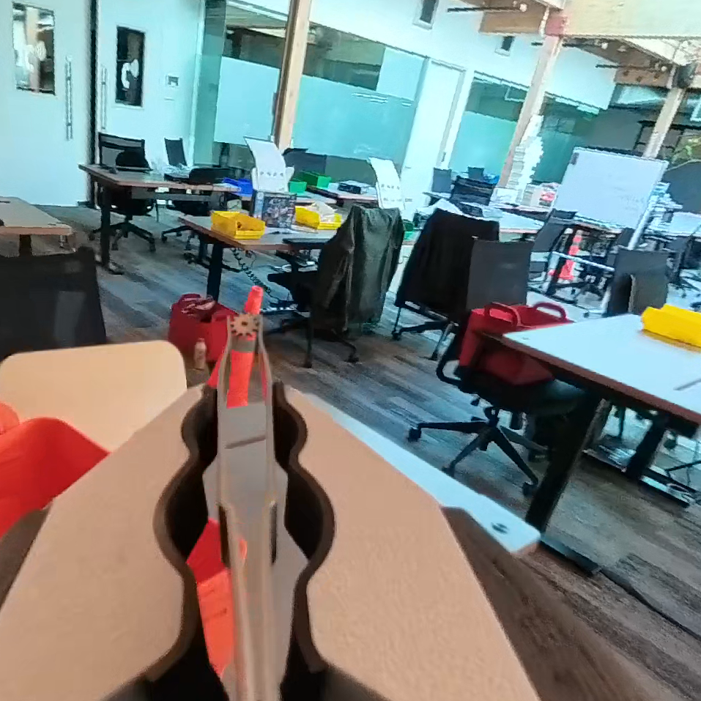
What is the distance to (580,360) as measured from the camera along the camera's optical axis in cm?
239.4

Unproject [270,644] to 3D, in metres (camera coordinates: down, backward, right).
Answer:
(0.038, -0.071, -0.011)

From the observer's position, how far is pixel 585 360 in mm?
2376

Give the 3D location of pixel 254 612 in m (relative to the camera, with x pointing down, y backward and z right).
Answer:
(0.036, -0.075, -0.013)

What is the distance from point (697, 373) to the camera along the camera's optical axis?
2509mm

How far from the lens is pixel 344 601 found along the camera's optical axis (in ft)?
0.247

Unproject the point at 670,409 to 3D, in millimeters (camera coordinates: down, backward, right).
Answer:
(224, -2116, 1006)

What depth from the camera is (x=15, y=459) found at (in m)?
0.747

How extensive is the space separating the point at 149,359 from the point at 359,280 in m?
2.775

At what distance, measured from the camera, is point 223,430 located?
113 millimetres

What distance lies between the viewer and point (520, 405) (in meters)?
2.725

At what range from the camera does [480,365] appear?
2.821 m

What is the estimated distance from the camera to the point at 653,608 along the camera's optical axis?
2282mm
